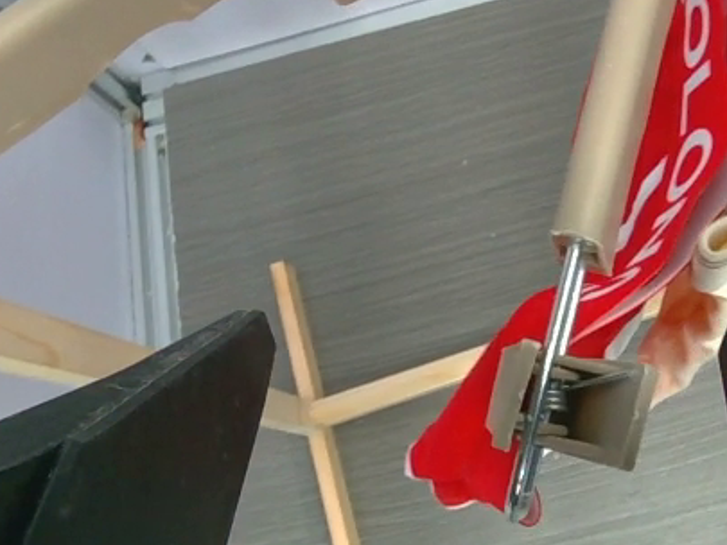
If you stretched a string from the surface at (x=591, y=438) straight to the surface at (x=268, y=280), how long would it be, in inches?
22.4 inches
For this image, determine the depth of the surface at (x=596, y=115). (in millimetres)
137 millimetres
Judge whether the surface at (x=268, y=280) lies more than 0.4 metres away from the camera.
yes
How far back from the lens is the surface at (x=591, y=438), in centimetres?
14.4 centimetres
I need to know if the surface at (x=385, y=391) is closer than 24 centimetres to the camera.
no
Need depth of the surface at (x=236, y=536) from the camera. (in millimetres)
644 millimetres
